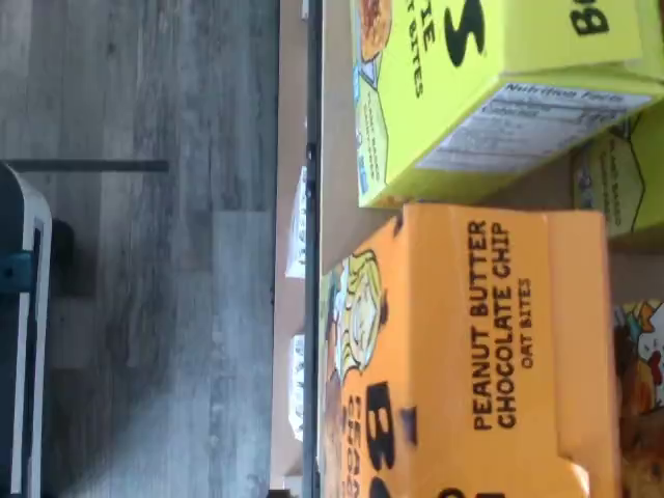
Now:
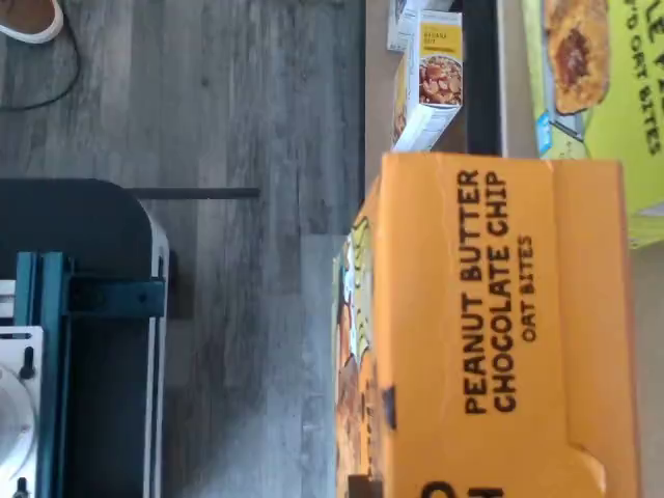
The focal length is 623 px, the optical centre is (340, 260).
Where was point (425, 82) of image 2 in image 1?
hidden
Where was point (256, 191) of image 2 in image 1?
[165, 164]
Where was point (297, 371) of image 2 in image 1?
[206, 351]
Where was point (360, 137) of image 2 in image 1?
[276, 109]
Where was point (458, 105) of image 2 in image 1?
hidden
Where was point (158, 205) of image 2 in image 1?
[58, 177]
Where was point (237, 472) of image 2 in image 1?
[141, 455]
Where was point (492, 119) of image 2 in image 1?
[315, 72]
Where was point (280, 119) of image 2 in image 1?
[192, 89]
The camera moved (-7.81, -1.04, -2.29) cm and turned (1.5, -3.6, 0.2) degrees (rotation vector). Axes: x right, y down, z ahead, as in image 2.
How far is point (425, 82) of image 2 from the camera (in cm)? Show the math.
Match in image 1: hidden, so can't triangulate
Depth by eye ≈ 82.0 cm
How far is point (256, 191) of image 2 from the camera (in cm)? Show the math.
Match in image 1: (165, 164)
Lens distortion: small
With the camera's turn undone = (165, 164) rotated by (-1.5, 3.6, -0.2) degrees = (207, 183)
Parallax in x = 207 - 256 = -49 px
Pixels from centre = 207 - 340 = -133 px
Depth = (focal length × move right - pixels from centre × move ahead) / parallax = (623 × (-7.81) - (-133) × (-2.29)) / (-49) = (-4865.63 - 304.57) / (-49) = -5170.2 / (-49) = 105.5 cm
